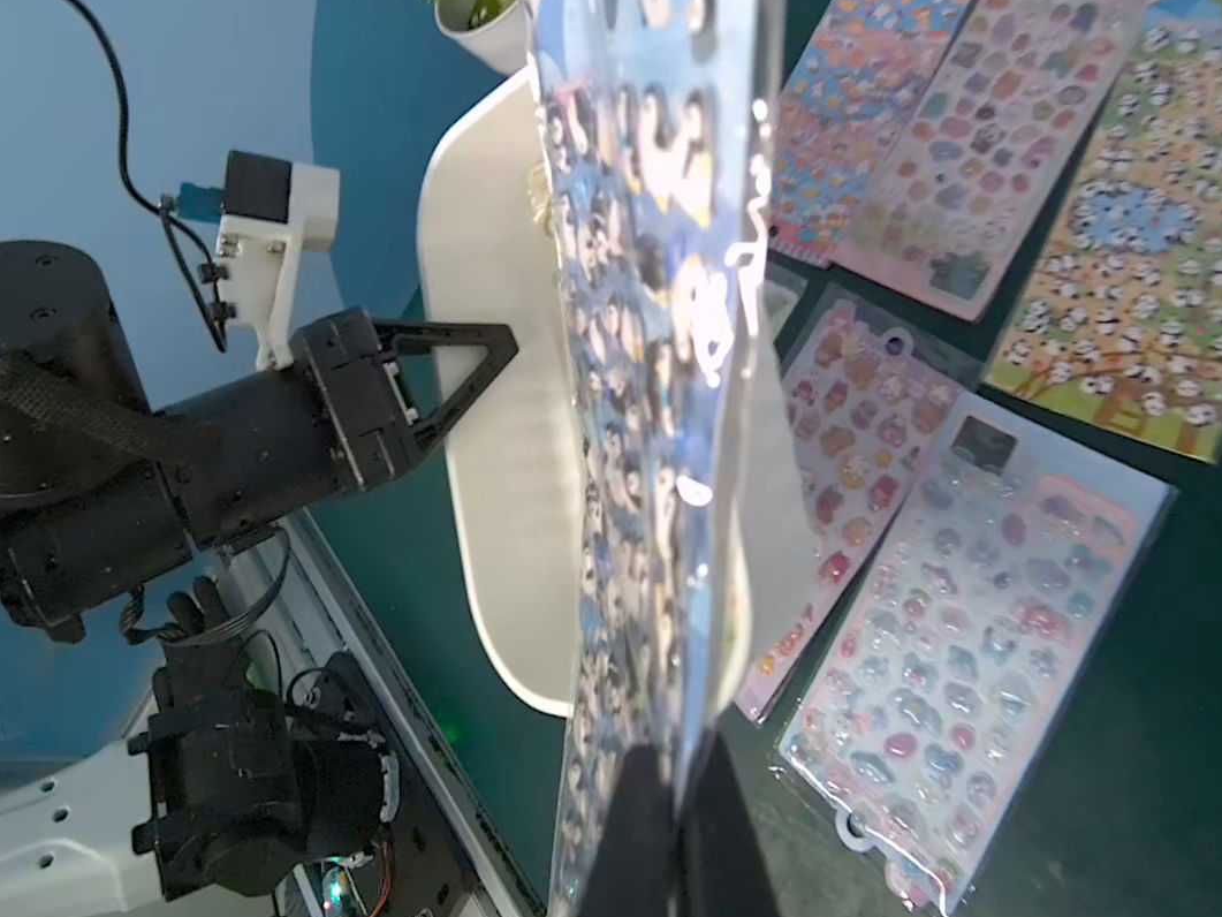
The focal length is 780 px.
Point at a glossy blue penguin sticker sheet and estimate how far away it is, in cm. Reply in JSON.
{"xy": [1016, 542], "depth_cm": 35.6}
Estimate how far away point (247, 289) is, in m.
0.326
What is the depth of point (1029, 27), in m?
0.442
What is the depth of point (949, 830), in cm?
33.0
